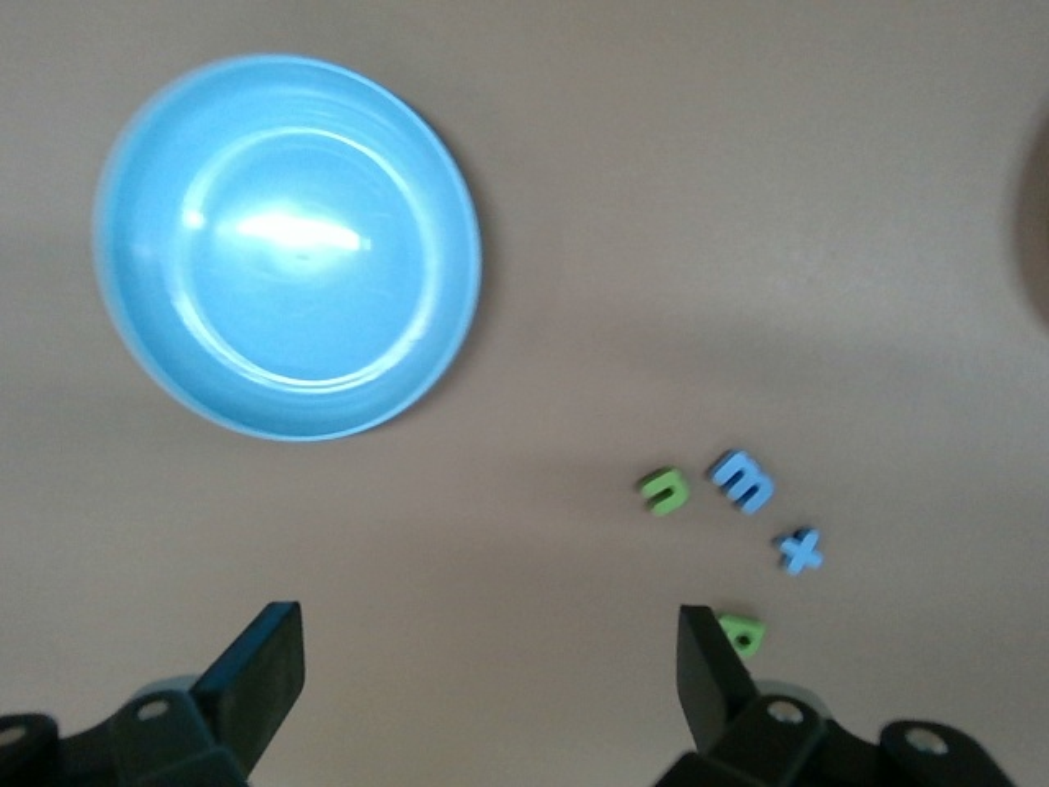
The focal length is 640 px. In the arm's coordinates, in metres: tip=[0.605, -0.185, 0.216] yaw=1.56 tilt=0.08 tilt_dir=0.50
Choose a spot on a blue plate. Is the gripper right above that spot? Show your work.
Blue plate: pixel (289, 245)
Where the gripper would land: (497, 446)
Offset right in the image ≈ -0.111 m
Offset up in the image ≈ 0.119 m
Image right, in the arm's axes = (cos(yaw), sin(yaw)) = (cos(1.56), sin(1.56)) = (0.011, 1.000)
Image up, in the arm's axes = (-sin(yaw), cos(yaw)) = (-1.000, 0.011)
Move = offset right × image right + offset up × image up = -0.111 × (0.011, 1.000) + 0.119 × (-1.000, 0.011) = (-0.120, -0.110) m
New position = tip + move = (0.605, -0.185) + (-0.120, -0.110) = (0.485, -0.295) m
Length of the move = √((-0.120)² + (-0.110)²) = 0.163 m
Lined up (within 0.02 m)? 0.163 ≥ 0.02, so no
